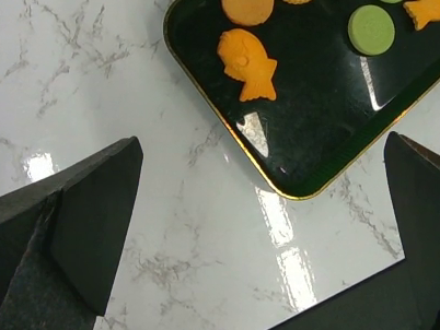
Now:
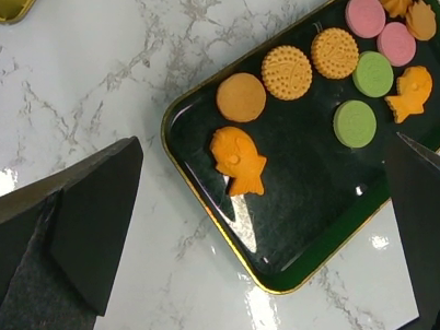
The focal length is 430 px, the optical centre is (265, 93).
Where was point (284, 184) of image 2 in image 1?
[297, 91]
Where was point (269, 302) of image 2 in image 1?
[288, 213]
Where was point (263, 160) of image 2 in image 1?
[273, 63]
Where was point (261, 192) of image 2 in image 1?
[273, 98]
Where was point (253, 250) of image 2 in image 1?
[268, 159]
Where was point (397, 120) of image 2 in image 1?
[417, 27]
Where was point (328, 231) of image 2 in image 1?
[348, 141]
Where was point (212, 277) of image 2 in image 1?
[227, 185]
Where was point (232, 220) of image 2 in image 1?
[244, 126]
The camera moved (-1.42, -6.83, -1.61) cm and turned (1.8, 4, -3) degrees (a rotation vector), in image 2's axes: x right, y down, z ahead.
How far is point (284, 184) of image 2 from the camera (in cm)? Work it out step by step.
Match in image 1: (297, 91)
Lens distortion: small
Without the rotation = (297, 91) rotated by (-1.8, -4, 3) degrees = (267, 105)
Shift in y = 105 - 184 = -79 px
Pixels from centre = 105 - 93 = 12 px
Depth = (focal length * move down - pixels from centre * move ahead) / shift = (430 * (-6.83) - 12 * (-1.61)) / (-79) = (-2936.9 - (-19.32)) / (-79) = -2917.58 / (-79) = 36.9 cm
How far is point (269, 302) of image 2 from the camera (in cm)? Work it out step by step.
Match in image 1: (288, 213)
Lens distortion: small
Without the rotation = (288, 213) rotated by (-1.8, -4, 3) degrees = (251, 228)
Shift in y = 228 - 302 = -74 px
Pixels from centre = 228 - 93 = 135 px
Depth = (focal length * move down - pixels from centre * move ahead) / shift = (430 * (-6.83) - 135 * (-1.61)) / (-74) = (-2936.9 - (-217.35)) / (-74) = -2719.55 / (-74) = 36.8 cm
